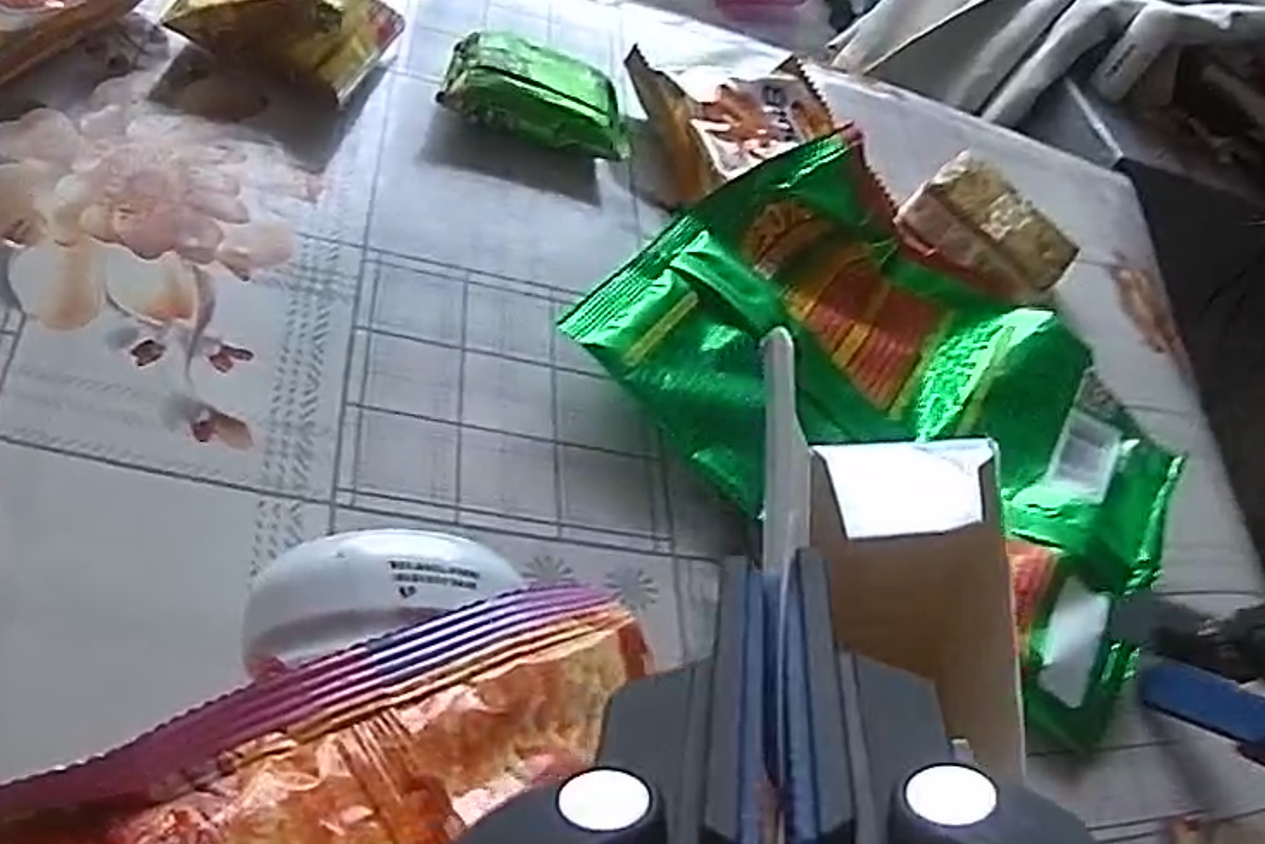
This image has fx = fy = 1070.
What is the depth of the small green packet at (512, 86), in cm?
42.0
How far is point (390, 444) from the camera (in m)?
0.289
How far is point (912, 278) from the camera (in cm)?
43.4
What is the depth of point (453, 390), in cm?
31.2
